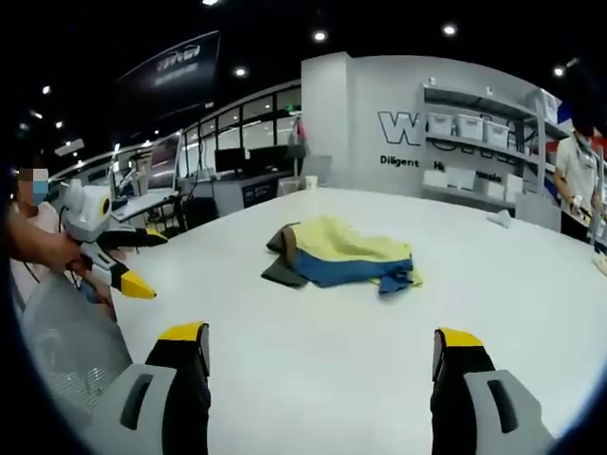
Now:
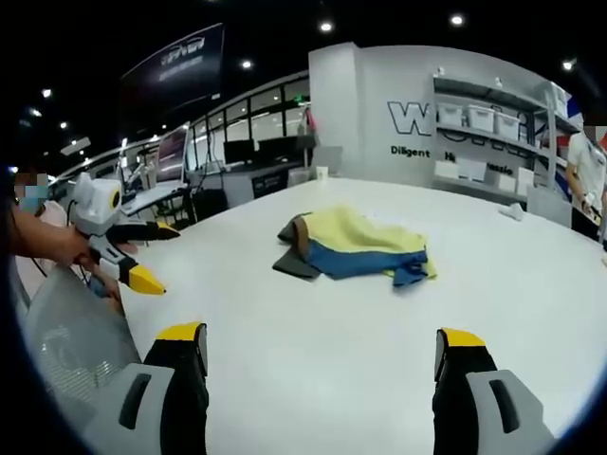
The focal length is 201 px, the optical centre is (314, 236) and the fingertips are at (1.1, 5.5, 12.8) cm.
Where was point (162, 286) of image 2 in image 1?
[153, 291]
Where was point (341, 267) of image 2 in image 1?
[328, 275]
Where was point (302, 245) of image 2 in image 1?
[290, 254]
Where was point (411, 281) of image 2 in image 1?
[396, 288]
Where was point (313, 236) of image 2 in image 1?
[301, 245]
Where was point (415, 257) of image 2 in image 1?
[401, 265]
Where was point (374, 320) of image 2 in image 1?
[360, 326]
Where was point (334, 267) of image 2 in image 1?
[321, 276]
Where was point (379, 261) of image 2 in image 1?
[366, 269]
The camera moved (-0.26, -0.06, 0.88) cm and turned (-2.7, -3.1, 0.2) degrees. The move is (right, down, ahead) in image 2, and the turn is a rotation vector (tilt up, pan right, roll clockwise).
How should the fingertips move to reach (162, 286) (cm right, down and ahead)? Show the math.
Same point in image 1: (153, 291)
Lens distortion: too large to triangulate
Depth by eye ≈ 17.7 cm
Right of the camera ≈ -17.5 cm
Down from the camera ≈ 5.7 cm
Offset = (right, down, depth) - fingertips = (-17.5, 5.7, 17.7) - (1.1, 5.5, 12.8) = (-18.6, 0.2, 4.9) cm
Would closing now pinch that exact spot? no
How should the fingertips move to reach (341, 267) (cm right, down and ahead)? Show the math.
Same point in image 1: (328, 275)
Lens distortion: small
Without the rotation = (328, 275) rotated by (2.7, 3.1, -0.2) degrees = (339, 265)
Shift in x = 339 - 341 = -2 px, too small to triangulate
Depth by eye ≈ 32.9 cm
Right of the camera = (x - centre x) * depth / focal length = (341 - 314) * 32.9 / 201 = 4.4 cm
Down from the camera = (y - centre y) * depth / focal length = (267 - 236) * 32.9 / 201 = 5.1 cm
Offset = (right, down, depth) - fingertips = (4.4, 5.1, 32.9) - (1.1, 5.5, 12.8) = (3.3, -0.4, 20.1) cm
Would closing now pinch that exact spot? no
